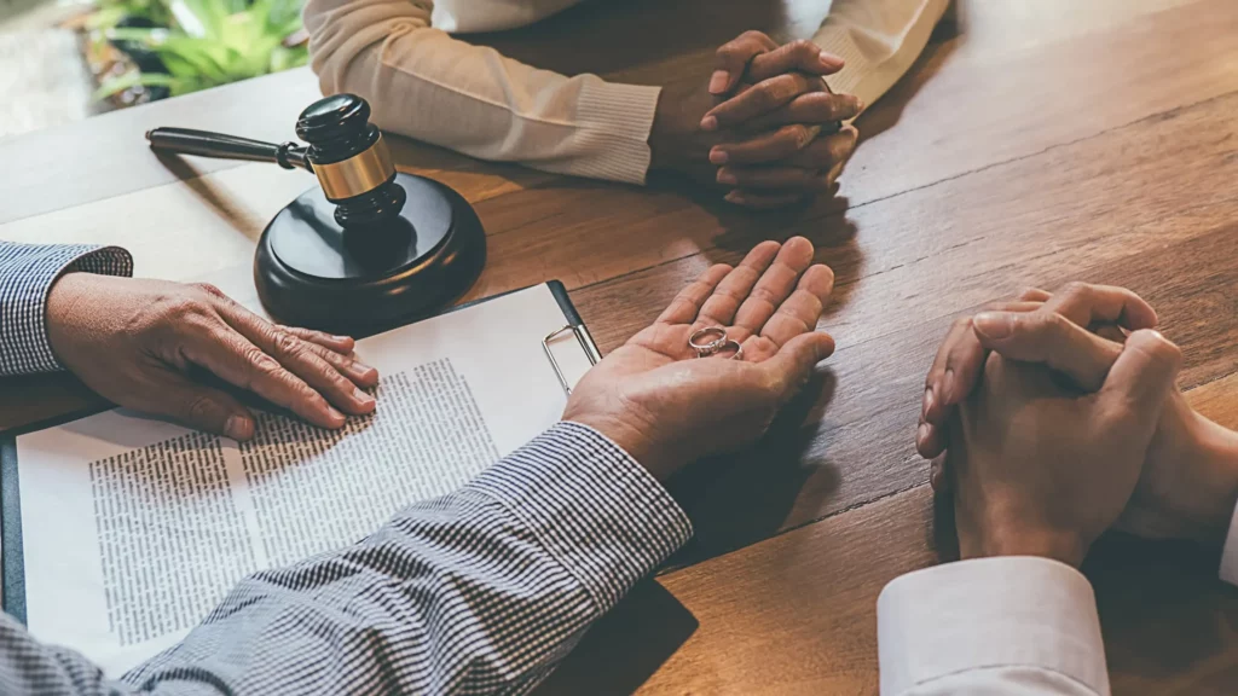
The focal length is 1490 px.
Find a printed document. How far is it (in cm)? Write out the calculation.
Position in the image: (270, 488)
Edges: (28, 583), (582, 349)
Apparent span = sqrt((582 - 28)^2 + (583 - 349)^2) = 601 px
Actual span ≈ 26.9 cm
Distance from the camera = focal length * actual span / apparent span = 1490 * 26.9 / 601 = 66.7 cm
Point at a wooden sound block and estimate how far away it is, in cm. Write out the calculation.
Position in the image: (368, 261)
Edges: (254, 282), (484, 242)
Apparent span = sqrt((484 - 254)^2 + (282 - 242)^2) = 233 px
Actual span ≈ 11.9 cm
Distance from the camera = focal length * actual span / apparent span = 1490 * 11.9 / 233 = 76.1 cm
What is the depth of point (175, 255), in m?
0.819
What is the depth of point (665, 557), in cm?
61.0
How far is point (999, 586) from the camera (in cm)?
57.0
